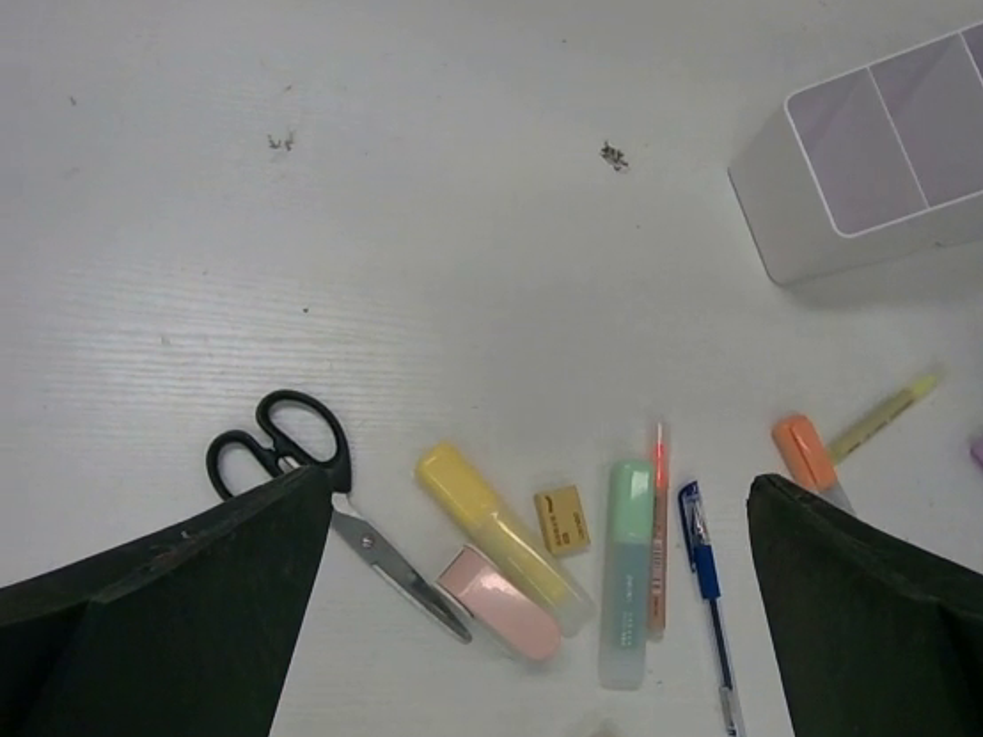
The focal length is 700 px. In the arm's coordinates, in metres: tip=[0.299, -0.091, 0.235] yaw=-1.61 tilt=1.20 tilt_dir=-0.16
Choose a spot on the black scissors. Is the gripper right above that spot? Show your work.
Black scissors: pixel (281, 455)
Going straight down, the gripper lands at: (420, 559)
Error right in the picture ~ -0.071 m
Error up in the picture ~ 0.047 m
Picture right, in the arm's axes = (cos(yaw), sin(yaw)) = (cos(-1.61), sin(-1.61)) = (-0.039, -0.999)
Picture up, in the arm's axes = (-sin(yaw), cos(yaw)) = (0.999, -0.039)
Move = error right * picture right + error up * picture up = -0.071 * (-0.039, -0.999) + 0.047 * (0.999, -0.039) = (0.050, 0.069) m
Target = tip + move = (0.299, -0.091) + (0.050, 0.069) = (0.349, -0.022) m
Distance to move = sqrt(0.050**2 + 0.069**2) = 0.085 m
Lined up (within 0.02 m)? 0.085 >= 0.02, so no
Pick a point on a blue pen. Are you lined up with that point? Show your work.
Blue pen: pixel (692, 514)
Going straight down, the gripper lands at: (420, 559)
Error right in the picture ~ 0.149 m
Error up in the picture ~ 0.028 m
Picture right, in the arm's axes = (cos(yaw), sin(yaw)) = (cos(-1.61), sin(-1.61)) = (-0.039, -0.999)
Picture up, in the arm's axes = (-sin(yaw), cos(yaw)) = (0.999, -0.039)
Move = error right * picture right + error up * picture up = 0.149 * (-0.039, -0.999) + 0.028 * (0.999, -0.039) = (0.022, -0.150) m
Target = tip + move = (0.299, -0.091) + (0.022, -0.150) = (0.321, -0.241) m
Distance to move = sqrt(0.022**2 + (-0.150)**2) = 0.152 m
Lined up (within 0.02 m)? 0.152 >= 0.02, so no
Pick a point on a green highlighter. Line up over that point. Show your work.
Green highlighter: pixel (632, 475)
Going straight down, the gripper lands at: (420, 559)
Error right in the picture ~ 0.109 m
Error up in the picture ~ 0.046 m
Picture right, in the arm's axes = (cos(yaw), sin(yaw)) = (cos(-1.61), sin(-1.61)) = (-0.039, -0.999)
Picture up, in the arm's axes = (-sin(yaw), cos(yaw)) = (0.999, -0.039)
Move = error right * picture right + error up * picture up = 0.109 * (-0.039, -0.999) + 0.046 * (0.999, -0.039) = (0.042, -0.111) m
Target = tip + move = (0.299, -0.091) + (0.042, -0.111) = (0.341, -0.202) m
Distance to move = sqrt(0.042**2 + (-0.111)**2) = 0.119 m
Lined up before moving (within 0.02 m)? 0.119 >= 0.02, so no
